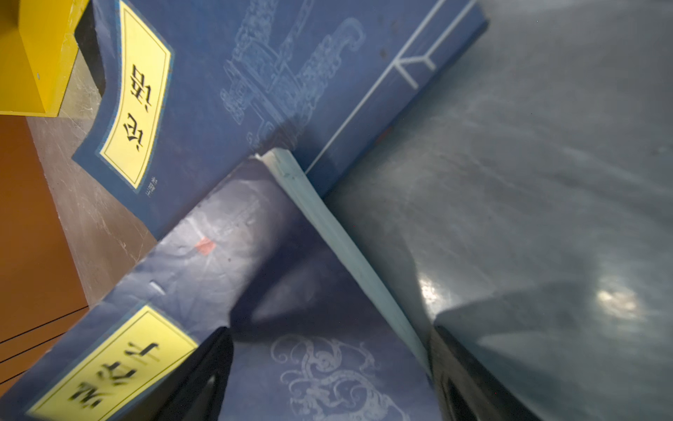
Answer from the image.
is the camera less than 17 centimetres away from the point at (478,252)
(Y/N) Y
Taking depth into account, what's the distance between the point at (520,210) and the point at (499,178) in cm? about 1.1 centimetres
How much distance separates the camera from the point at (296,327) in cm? about 9.0 centimetres
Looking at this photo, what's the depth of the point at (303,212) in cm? about 7.7 centimetres
